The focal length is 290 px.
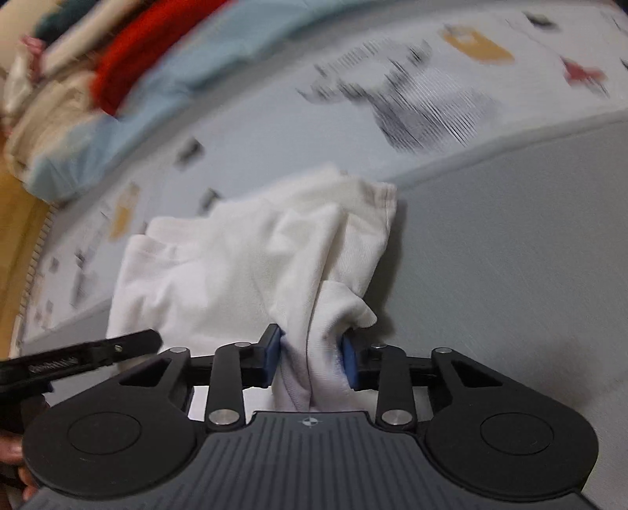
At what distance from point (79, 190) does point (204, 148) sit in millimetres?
717

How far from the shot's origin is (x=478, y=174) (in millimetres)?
192

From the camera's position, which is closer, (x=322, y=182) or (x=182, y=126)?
(x=322, y=182)

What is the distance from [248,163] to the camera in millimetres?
329

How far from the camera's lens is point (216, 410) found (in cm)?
5.9

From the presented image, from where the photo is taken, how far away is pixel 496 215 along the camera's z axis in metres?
0.174

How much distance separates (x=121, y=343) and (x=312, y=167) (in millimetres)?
229

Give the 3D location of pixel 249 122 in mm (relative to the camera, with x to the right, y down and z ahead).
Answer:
(-85, -197, 375)

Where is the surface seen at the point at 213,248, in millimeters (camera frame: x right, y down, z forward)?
(-69, -11, 202)

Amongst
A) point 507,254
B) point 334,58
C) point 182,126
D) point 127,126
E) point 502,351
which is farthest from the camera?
point 127,126

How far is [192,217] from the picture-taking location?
33.7cm

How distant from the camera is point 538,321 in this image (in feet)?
0.443

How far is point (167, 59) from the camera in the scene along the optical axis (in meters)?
0.543

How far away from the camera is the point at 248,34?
1.605 ft

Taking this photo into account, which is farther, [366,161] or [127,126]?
[127,126]

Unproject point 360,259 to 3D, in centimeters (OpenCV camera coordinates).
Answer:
(2.8, -0.2, 16.2)

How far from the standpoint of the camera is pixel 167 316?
0.203 m

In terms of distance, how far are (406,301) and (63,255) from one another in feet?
2.842

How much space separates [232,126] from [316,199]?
0.947ft

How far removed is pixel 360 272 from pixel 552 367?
13.3 cm

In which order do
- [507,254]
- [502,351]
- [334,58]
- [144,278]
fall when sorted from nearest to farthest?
[502,351] < [507,254] < [144,278] < [334,58]

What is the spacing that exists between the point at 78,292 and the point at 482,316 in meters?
0.634

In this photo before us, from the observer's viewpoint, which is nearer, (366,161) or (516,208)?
(516,208)
